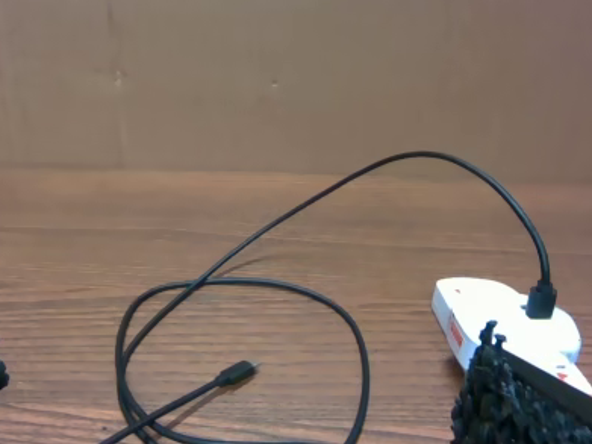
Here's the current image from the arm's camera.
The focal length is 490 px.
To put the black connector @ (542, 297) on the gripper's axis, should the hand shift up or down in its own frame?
You'd move down.
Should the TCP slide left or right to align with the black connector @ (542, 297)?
For the black connector @ (542, 297), it's right.
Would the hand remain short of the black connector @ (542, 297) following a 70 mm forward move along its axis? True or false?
true
